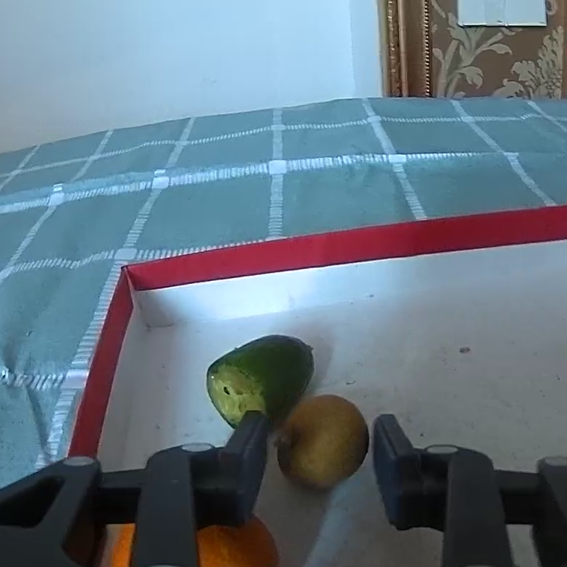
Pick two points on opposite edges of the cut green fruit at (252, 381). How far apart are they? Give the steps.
Physical size ≈ 3.8 cm
Opposite edges: (206, 385), (312, 377)
Size in pixels = sqrt((312 - 206)^2 + (385 - 377)^2) = 106 px
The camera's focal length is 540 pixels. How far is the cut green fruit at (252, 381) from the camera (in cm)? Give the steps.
Distance = focal length * physical size / size in pixels = 540 * 3.8 / 106 = 19.4 cm
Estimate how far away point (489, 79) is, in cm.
78.2
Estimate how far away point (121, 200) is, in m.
0.376
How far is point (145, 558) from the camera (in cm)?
6.5
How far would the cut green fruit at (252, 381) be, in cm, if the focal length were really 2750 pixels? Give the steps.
Distance = focal length * physical size / size in pixels = 2750 * 3.8 / 106 = 98.6 cm
